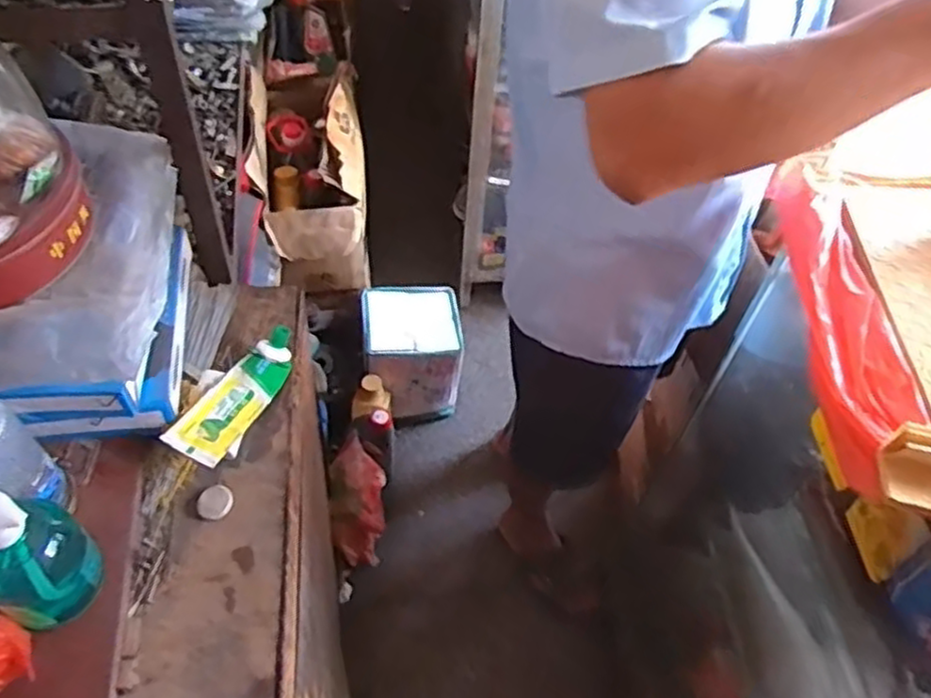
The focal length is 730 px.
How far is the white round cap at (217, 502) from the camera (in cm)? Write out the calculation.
Edges: (195, 503), (234, 503)
Physical size ≈ 3.7 cm
Apparent size = 234 − 195 = 39 px
Depth = focal length × physical size ÷ apparent size = 730 × 3.7 ÷ 39 = 69.3 cm
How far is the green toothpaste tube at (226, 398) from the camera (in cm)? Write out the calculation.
Edges: (168, 446), (290, 328)
Physical size ≈ 17.2 cm
Apparent size = √((290 − 168)² + (446 − 328)²) = 170 px
Depth = focal length × physical size ÷ apparent size = 730 × 17.2 ÷ 170 = 73.9 cm
